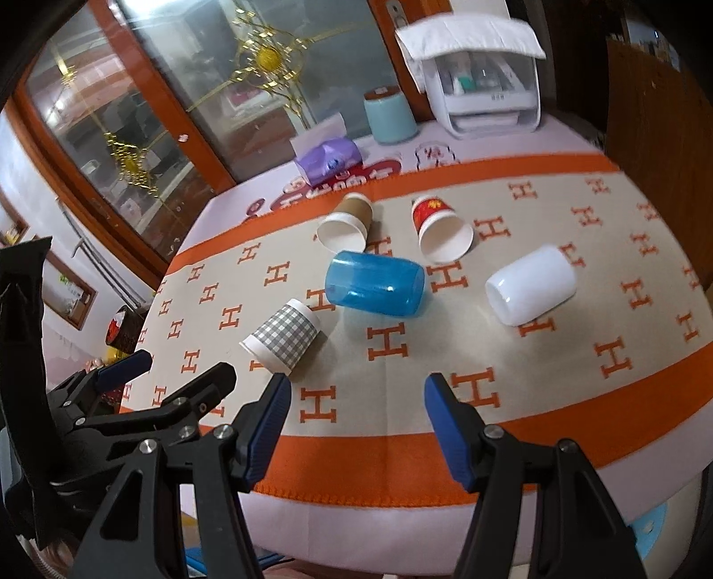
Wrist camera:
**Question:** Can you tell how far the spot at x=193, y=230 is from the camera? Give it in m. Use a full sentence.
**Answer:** The estimated depth of the spot at x=193, y=230 from the camera is 0.725 meters.

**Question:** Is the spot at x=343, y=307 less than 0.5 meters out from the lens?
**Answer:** yes

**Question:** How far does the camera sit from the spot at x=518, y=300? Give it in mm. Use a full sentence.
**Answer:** The spot at x=518, y=300 sits 233 millimeters from the camera.

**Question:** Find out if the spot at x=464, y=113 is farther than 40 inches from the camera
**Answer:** no

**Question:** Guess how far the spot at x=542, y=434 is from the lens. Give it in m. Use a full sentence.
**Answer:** Along the camera's viewing axis, the spot at x=542, y=434 is 0.197 meters out.

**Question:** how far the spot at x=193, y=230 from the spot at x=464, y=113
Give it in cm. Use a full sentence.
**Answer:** The vector from the spot at x=193, y=230 to the spot at x=464, y=113 has a length of 81.6 centimeters.

